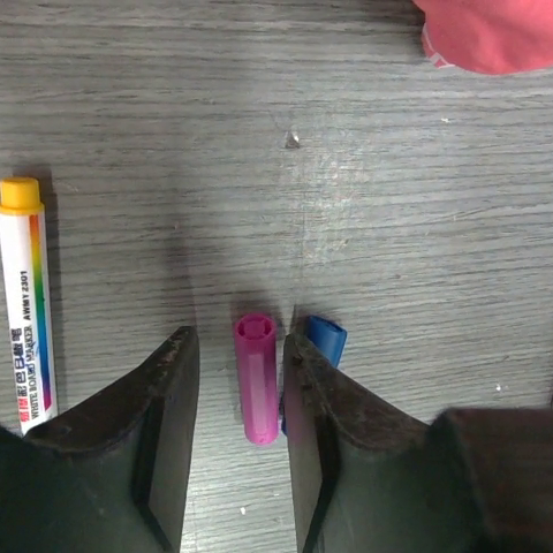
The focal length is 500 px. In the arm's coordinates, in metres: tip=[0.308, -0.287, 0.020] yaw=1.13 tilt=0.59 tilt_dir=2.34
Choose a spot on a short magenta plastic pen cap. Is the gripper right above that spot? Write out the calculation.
Short magenta plastic pen cap: at (255, 331)
Going straight down, the gripper lands at: (238, 339)
Offset right in the image ≈ 0.005 m
Offset up in the image ≈ 0.004 m
Image right, in the arm's axes = (cos(yaw), sin(yaw)) = (cos(1.13), sin(1.13)) = (0.427, 0.904)
Image up, in the arm's axes = (-sin(yaw), cos(yaw)) = (-0.904, 0.427)
Move = offset right * image right + offset up * image up = 0.005 * (0.427, 0.904) + 0.004 * (-0.904, 0.427) = (-0.001, 0.006) m
Goal = tip + move = (0.308, -0.287) + (-0.001, 0.006) = (0.307, -0.281) m
Length of the move = sqrt((-0.001)^2 + 0.006^2) = 0.006 m
Lined up (within 0.02 m)? 0.006 < 0.02, so yes
